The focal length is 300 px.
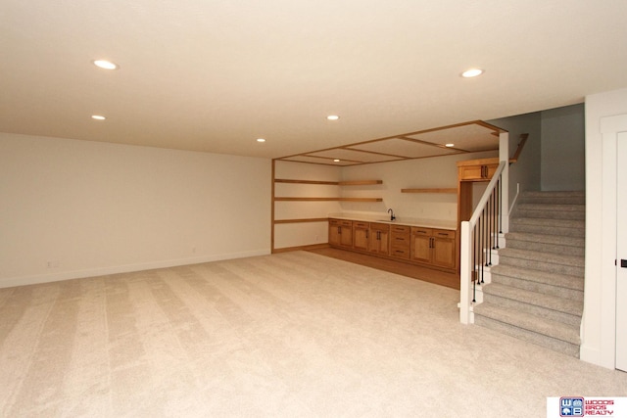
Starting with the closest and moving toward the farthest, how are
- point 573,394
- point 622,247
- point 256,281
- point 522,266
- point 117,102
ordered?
point 573,394 → point 622,247 → point 117,102 → point 522,266 → point 256,281

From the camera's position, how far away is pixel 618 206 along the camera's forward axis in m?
2.71

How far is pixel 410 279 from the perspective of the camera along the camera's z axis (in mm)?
5395

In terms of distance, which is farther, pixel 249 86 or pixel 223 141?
pixel 223 141

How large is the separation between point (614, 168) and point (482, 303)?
1877mm

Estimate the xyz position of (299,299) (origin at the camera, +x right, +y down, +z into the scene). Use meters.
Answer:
(-0.20, 1.29, 4.32)

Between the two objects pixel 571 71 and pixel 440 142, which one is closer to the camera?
pixel 571 71

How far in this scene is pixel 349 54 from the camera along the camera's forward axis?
6.85 ft

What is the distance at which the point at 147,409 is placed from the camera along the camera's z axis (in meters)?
2.09

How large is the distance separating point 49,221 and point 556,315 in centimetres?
735

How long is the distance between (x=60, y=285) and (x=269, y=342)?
4175 mm

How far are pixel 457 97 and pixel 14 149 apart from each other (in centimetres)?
648

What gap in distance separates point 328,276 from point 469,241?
2.64m

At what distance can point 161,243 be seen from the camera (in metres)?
6.18

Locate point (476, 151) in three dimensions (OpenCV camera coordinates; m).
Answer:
(3.29, -1.17, 6.07)

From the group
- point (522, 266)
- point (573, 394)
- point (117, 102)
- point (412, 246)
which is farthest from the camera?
point (412, 246)

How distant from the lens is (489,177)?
524cm

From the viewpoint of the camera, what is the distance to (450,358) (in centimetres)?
276

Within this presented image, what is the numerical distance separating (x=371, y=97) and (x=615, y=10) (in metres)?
1.73

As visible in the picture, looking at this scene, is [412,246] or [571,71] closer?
[571,71]

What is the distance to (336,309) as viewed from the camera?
155 inches

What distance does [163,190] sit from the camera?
617 centimetres

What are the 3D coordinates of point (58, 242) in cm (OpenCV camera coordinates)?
(-441, 58, 521)
